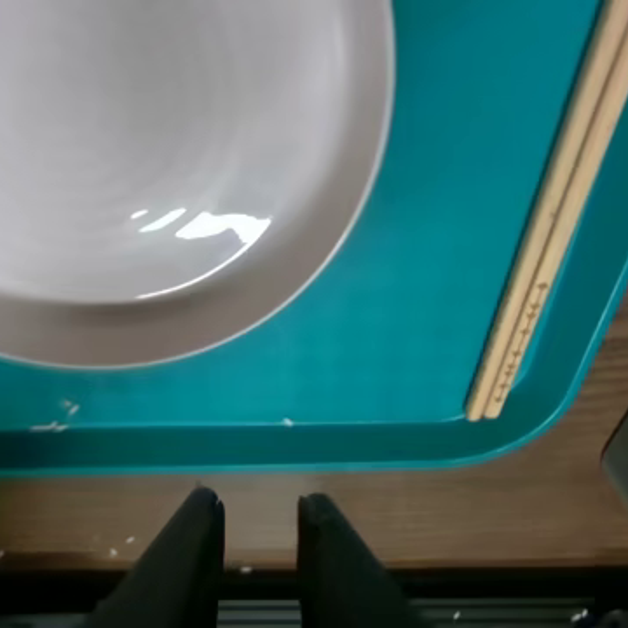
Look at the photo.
- In screen terms, is the teal tray at x=327, y=393 up or down from the white plate at x=68, y=171?
- Down
- Is the white plate at x=68, y=171 positioned on the right or on the left of the teal tray at x=327, y=393, as seen in the image?
- Left
- After a forward step of 20 centimeters, would the gripper's fingertips sit beyond the white plate at x=68, y=171?
- Yes
